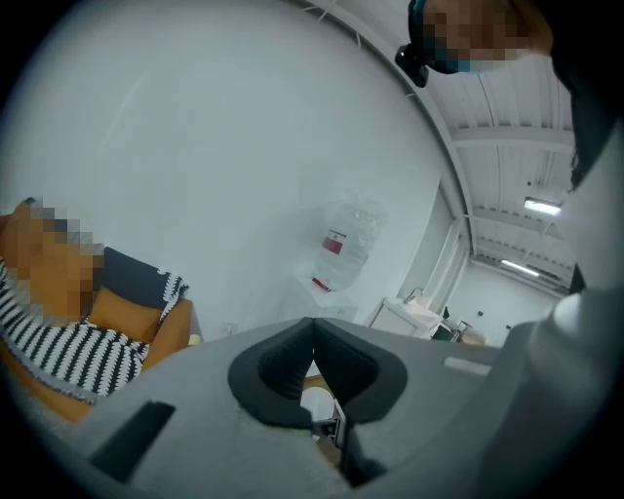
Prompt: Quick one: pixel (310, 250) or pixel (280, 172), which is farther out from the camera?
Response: Pixel (310, 250)

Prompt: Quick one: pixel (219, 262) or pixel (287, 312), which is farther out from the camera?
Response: Pixel (287, 312)

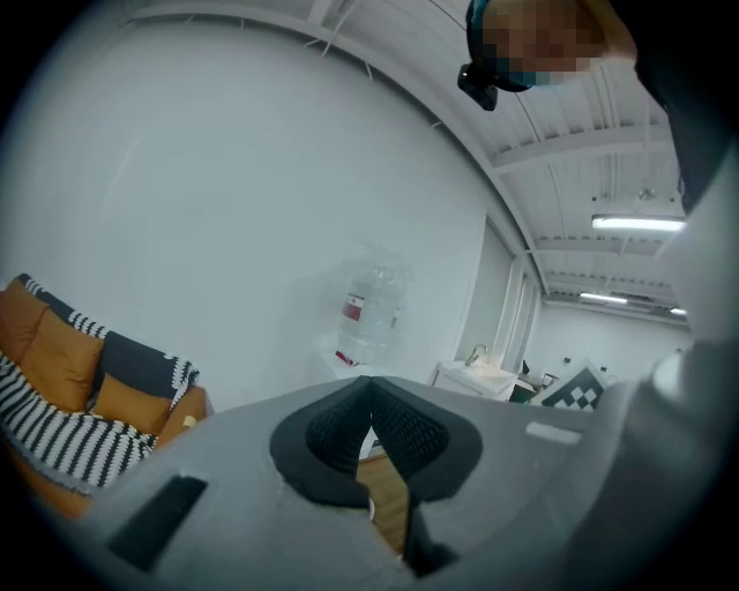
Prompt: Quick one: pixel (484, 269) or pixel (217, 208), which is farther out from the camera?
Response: Pixel (484, 269)

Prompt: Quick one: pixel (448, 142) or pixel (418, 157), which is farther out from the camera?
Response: Pixel (448, 142)

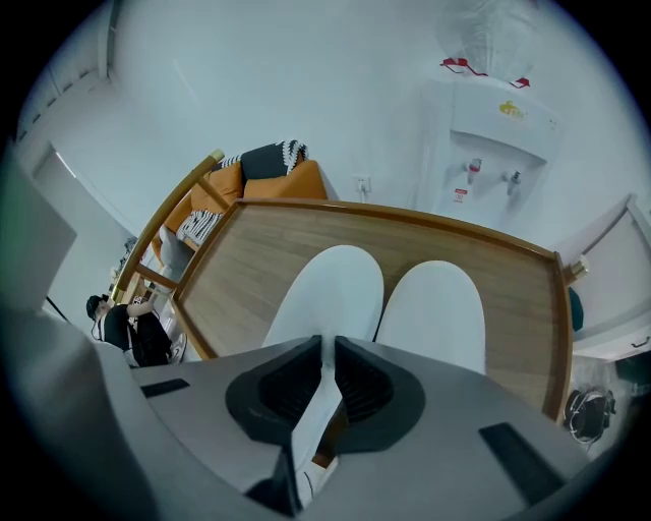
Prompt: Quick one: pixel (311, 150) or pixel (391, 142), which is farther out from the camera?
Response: Pixel (311, 150)

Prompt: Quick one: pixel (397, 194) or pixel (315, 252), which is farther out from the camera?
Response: Pixel (397, 194)

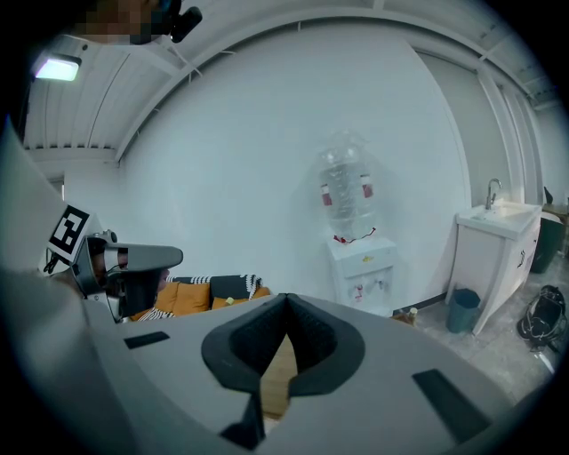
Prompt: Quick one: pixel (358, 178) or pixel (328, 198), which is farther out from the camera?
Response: Pixel (328, 198)

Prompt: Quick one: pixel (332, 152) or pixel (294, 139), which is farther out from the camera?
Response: Pixel (294, 139)

